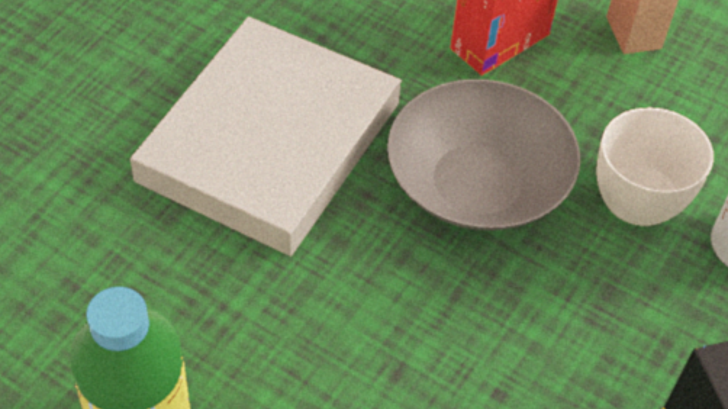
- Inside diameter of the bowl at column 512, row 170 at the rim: 12.1 centimeters
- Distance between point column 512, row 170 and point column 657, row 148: 9.6 centimeters
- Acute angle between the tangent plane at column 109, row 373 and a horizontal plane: 58°
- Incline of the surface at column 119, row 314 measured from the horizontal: 0°
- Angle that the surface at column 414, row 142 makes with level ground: 40°
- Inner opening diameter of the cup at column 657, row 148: 6.6 centimeters
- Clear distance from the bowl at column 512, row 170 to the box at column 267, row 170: 1.8 centimeters
